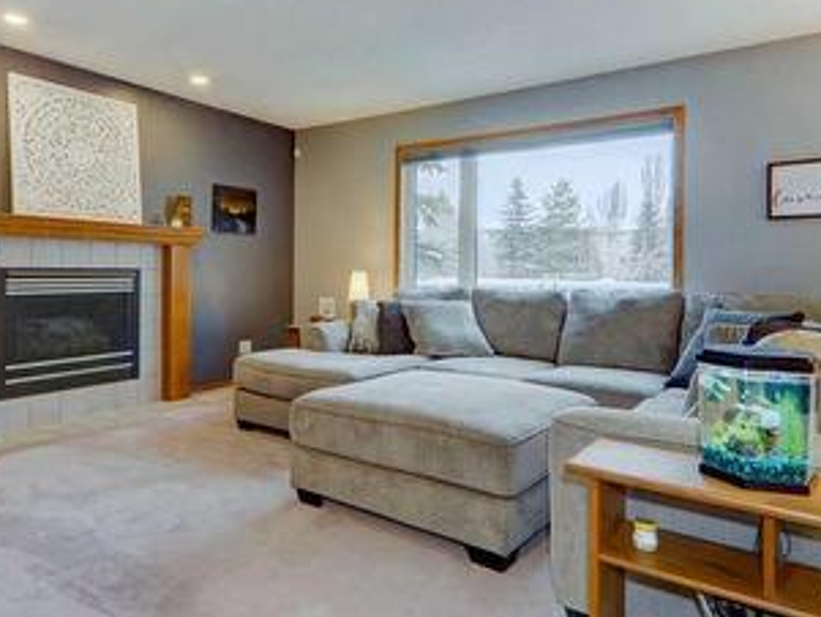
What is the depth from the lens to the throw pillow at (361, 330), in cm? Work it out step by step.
Opposite edges: (363, 299), (363, 354)
Actual span across the view ≈ 38.1 cm
Span in pixels = 354 - 299 = 55 px
Focal length ≈ 610 px
Distance from the camera = focal length · actual span / span in pixels = 610 · 38.1 / 55 = 422.6 cm
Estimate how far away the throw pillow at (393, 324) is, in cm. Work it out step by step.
Opposite edges: (394, 300), (396, 355)
Actual span across the view ≈ 38.6 cm
Span in pixels = √((396 - 394)² + (355 - 300)²) = 55 px
Distance from the camera = focal length · actual span / span in pixels = 610 · 38.6 / 55 = 428.1 cm
